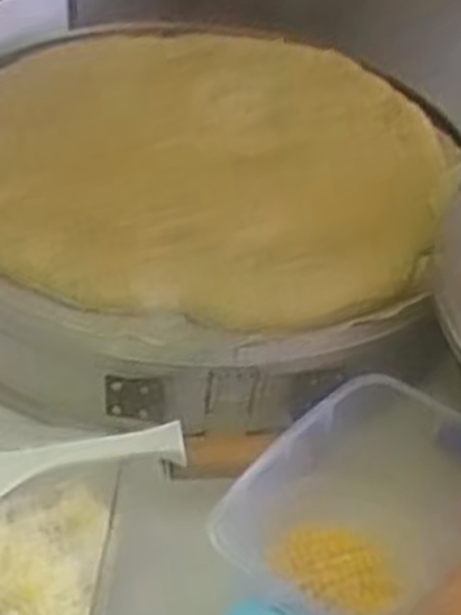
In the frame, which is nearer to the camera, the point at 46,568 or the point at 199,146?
the point at 46,568

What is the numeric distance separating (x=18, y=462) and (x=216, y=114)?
43.2 cm

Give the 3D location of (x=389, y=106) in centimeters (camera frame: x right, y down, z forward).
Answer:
(15.5, -19.6, 102.4)

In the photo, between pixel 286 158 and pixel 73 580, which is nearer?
pixel 73 580

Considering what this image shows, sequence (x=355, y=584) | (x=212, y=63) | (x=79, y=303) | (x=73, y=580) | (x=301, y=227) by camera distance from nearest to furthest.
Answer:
1. (x=73, y=580)
2. (x=355, y=584)
3. (x=79, y=303)
4. (x=301, y=227)
5. (x=212, y=63)

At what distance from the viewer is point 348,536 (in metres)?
0.718

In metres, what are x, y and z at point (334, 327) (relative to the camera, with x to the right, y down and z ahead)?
(0.078, 0.015, 0.772)

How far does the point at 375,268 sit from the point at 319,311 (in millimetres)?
71

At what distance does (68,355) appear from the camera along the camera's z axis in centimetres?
74.8

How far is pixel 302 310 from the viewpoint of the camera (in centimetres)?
78.2

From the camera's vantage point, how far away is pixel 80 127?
91.6 centimetres

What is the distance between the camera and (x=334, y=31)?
4.584ft

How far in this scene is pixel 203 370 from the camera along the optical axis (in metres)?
0.748

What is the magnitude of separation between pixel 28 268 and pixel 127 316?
0.087 m

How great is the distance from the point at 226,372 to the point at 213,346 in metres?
0.022

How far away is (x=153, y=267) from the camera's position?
0.802 metres

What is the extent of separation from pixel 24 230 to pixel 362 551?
1.178 ft

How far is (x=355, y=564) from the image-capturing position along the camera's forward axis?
703mm

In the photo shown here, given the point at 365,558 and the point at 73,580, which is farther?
the point at 365,558

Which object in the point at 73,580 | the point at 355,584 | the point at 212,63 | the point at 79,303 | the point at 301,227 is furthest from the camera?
the point at 212,63

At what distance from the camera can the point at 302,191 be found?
911mm

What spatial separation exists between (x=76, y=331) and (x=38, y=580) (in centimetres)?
20.0

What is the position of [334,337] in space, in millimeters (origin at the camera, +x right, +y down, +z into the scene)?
(78, 23, 768)
